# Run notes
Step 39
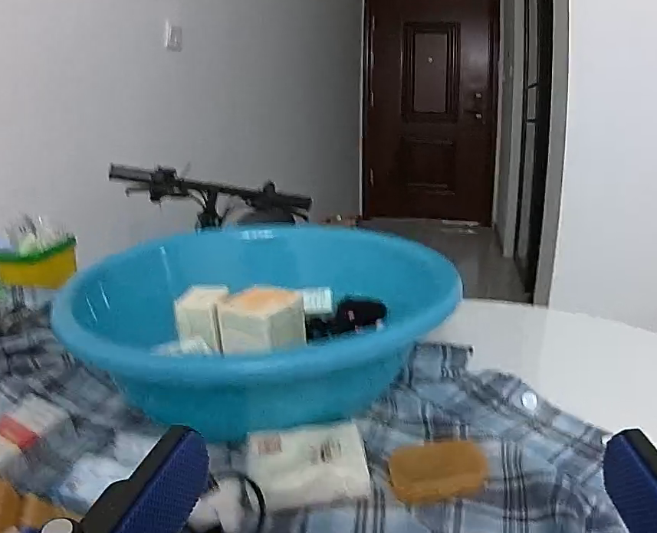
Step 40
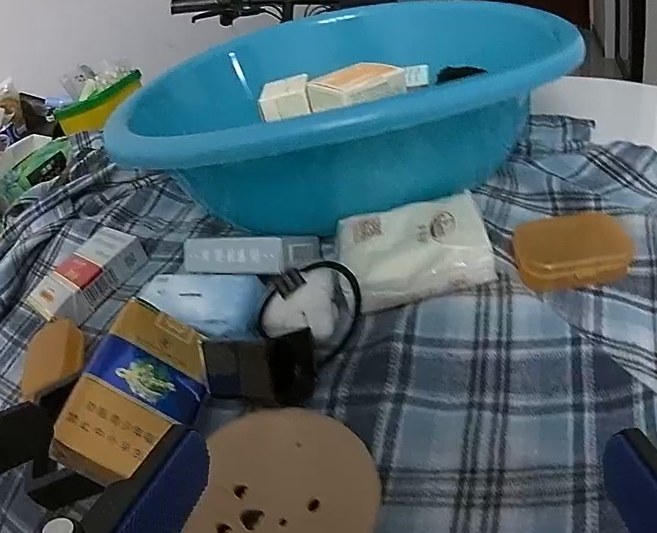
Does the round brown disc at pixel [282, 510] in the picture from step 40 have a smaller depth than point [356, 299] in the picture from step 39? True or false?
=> True
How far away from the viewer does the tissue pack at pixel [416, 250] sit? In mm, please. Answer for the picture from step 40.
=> 220
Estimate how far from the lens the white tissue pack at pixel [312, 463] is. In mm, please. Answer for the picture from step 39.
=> 262
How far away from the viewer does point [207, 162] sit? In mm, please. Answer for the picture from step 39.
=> 1717
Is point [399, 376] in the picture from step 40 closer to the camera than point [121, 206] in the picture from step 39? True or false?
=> True
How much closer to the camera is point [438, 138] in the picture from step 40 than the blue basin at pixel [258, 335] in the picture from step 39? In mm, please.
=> 183
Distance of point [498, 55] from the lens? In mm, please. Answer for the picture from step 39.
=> 3619
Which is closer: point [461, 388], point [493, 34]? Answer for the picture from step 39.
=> point [461, 388]
